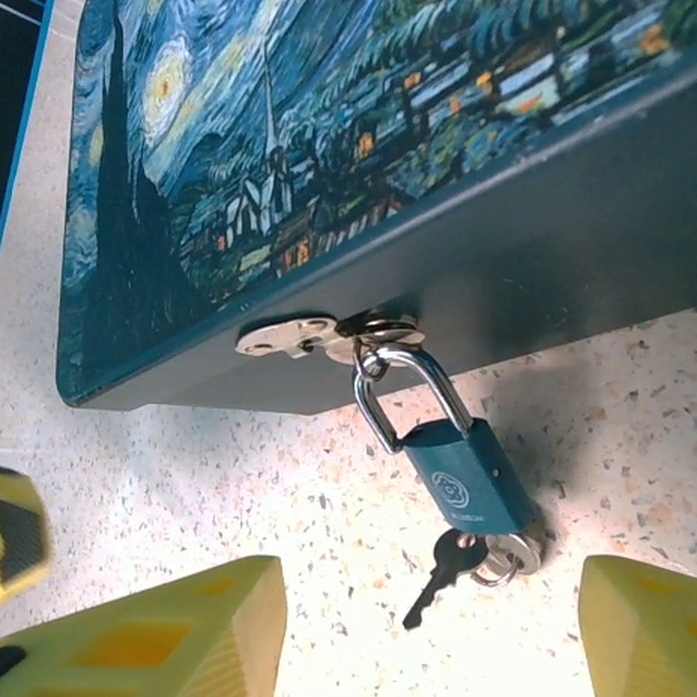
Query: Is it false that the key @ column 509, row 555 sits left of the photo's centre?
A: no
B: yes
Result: B: yes
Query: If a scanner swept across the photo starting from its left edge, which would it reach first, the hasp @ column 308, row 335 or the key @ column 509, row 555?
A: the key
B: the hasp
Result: B: the hasp
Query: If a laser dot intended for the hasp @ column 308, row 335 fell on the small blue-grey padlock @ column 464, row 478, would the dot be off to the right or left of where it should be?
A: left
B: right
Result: B: right
